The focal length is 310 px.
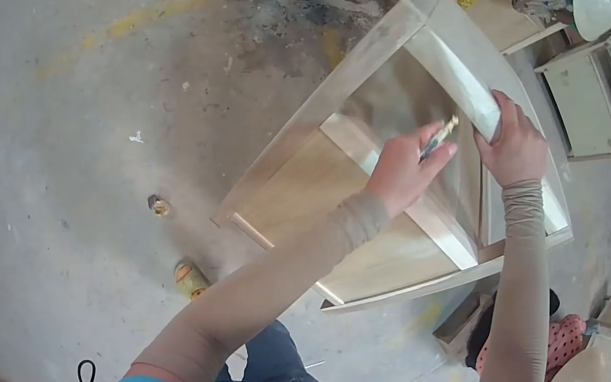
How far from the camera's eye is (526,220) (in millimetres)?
304

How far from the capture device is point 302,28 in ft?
4.305

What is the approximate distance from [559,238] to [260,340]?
73.6cm

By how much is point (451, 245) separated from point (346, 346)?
1054 mm

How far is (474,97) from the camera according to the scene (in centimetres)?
32.9

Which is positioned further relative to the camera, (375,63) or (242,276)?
(375,63)

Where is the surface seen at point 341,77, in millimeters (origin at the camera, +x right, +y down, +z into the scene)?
(48, -152, 395)

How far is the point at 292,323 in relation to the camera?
1288 millimetres

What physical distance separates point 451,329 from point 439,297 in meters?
0.365

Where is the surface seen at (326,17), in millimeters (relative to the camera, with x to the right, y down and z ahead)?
(100, -837, 1326)

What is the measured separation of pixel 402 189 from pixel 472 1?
4.023 feet

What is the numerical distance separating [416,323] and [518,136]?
1.360 metres

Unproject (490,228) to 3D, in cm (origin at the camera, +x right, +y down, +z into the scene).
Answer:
(38.9, 8.2, 56.7)

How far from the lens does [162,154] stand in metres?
1.160

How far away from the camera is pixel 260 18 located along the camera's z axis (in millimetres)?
1259

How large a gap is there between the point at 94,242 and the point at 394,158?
52.18 inches

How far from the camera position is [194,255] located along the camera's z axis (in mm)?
1173

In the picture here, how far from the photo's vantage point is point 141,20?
3.642ft

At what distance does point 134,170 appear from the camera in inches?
44.93
